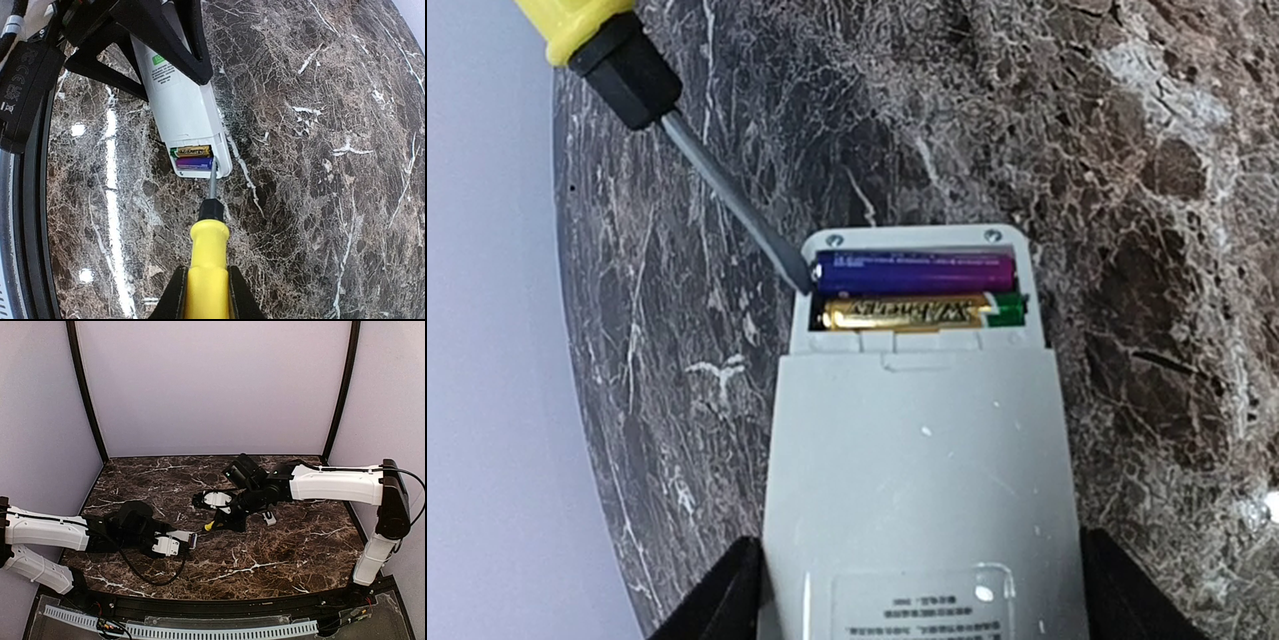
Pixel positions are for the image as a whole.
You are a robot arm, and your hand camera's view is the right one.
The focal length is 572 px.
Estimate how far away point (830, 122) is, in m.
0.22
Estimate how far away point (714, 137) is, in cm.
28.1
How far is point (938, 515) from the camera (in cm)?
8.8
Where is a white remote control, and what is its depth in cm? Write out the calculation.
Pixel: (917, 459)
Edge pixels: (770, 440), (1067, 440)
Apparent size = 1067 - 770 = 297 px
Actual size: about 5.3 cm
Depth = focal length * actual size / apparent size = 572 * 5.3 / 297 = 10.2 cm
